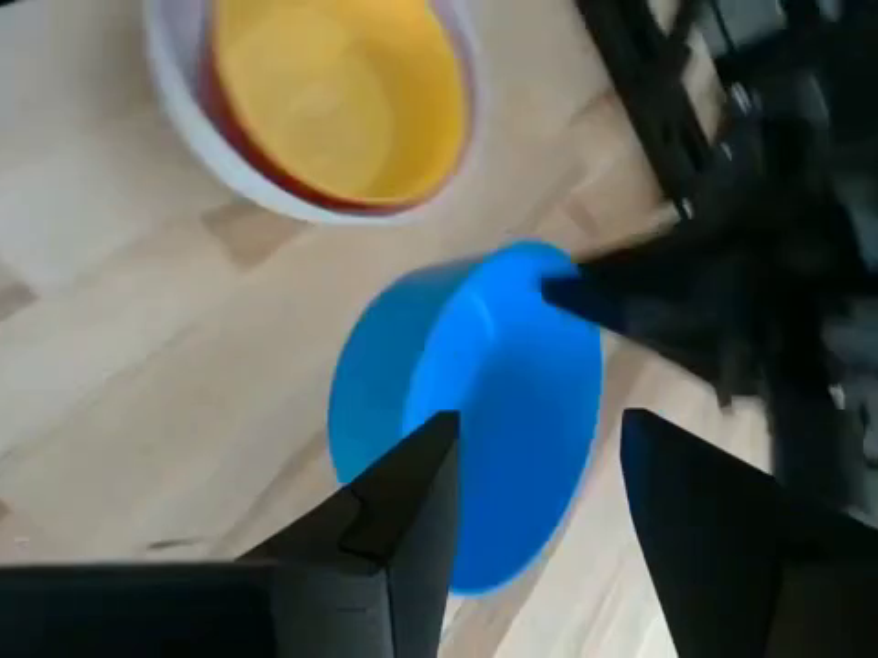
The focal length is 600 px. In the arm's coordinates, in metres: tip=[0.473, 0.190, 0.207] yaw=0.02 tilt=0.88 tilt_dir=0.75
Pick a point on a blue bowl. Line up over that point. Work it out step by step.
Blue bowl: pixel (460, 346)
Going straight down, the gripper lands at: (201, 435)
Gap right in the image ≈ 0.061 m
Gap up in the image ≈ 0.035 m
Image right, in the arm's axes = (cos(yaw), sin(yaw)) = (cos(0.02), sin(0.02)) = (1.000, 0.020)
Image up, in the arm's axes = (-sin(yaw), cos(yaw)) = (-0.020, 1.000)
Move = gap right · image right + gap up · image up = 0.061 · (1.000, 0.020) + 0.035 · (-0.020, 1.000) = (0.060, 0.036) m
Target = tip + move = (0.473, 0.190) + (0.060, 0.036) = (0.533, 0.226) m
Length of the move = √(0.060² + 0.036²) = 0.070 m
Lined up before moving (within 0.02 m)? 0.070 ≥ 0.02, so no
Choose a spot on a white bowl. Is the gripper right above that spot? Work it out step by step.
White bowl: pixel (200, 136)
Going straight down, the gripper lands at: (201, 435)
Gap right in the image ≈ -0.025 m
Gap up in the image ≈ 0.117 m
Image right, in the arm's axes = (cos(yaw), sin(yaw)) = (cos(0.02), sin(0.02)) = (1.000, 0.020)
Image up, in the arm's axes = (-sin(yaw), cos(yaw)) = (-0.020, 1.000)
Move = gap right · image right + gap up · image up = -0.025 · (1.000, 0.020) + 0.117 · (-0.020, 1.000) = (-0.027, 0.117) m
Target = tip + move = (0.473, 0.190) + (-0.027, 0.117) = (0.446, 0.307) m
Length of the move = √((-0.027)² + 0.117²) = 0.120 m
Lined up (within 0.02 m)? 0.120 ≥ 0.02, so no
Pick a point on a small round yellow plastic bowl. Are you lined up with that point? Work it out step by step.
Small round yellow plastic bowl: pixel (339, 72)
Going straight down, the gripper lands at: (201, 435)
Gap right in the image ≈ 0.041 m
Gap up in the image ≈ 0.183 m
Image right, in the arm's axes = (cos(yaw), sin(yaw)) = (cos(0.02), sin(0.02)) = (1.000, 0.020)
Image up, in the arm's axes = (-sin(yaw), cos(yaw)) = (-0.020, 1.000)
Move = gap right · image right + gap up · image up = 0.041 · (1.000, 0.020) + 0.183 · (-0.020, 1.000) = (0.037, 0.184) m
Target = tip + move = (0.473, 0.190) + (0.037, 0.184) = (0.510, 0.374) m
Length of the move = √(0.037² + 0.184²) = 0.188 m
Lined up (within 0.02 m)? 0.188 ≥ 0.02, so no
